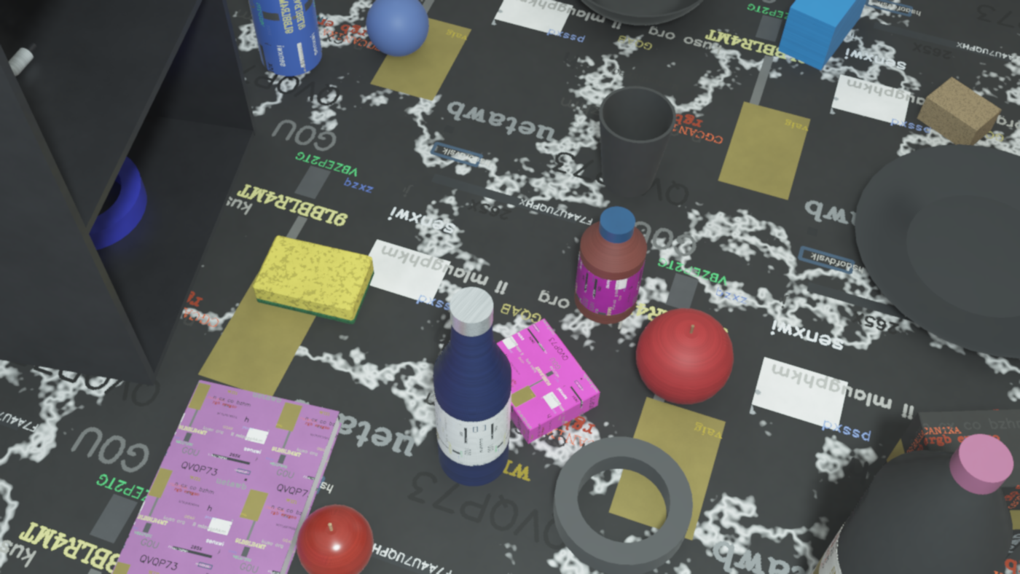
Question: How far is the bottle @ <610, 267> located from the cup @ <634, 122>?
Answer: Around 0.21 metres

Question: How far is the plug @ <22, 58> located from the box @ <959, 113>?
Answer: Around 0.89 metres

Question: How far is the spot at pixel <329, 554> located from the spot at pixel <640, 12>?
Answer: Around 0.72 metres

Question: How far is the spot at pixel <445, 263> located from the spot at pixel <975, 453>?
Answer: Around 0.57 metres

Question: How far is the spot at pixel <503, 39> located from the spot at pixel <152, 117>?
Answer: Around 0.38 metres

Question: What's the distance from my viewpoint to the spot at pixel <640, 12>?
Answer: Around 1.30 metres

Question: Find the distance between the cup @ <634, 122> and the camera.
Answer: Around 1.14 metres

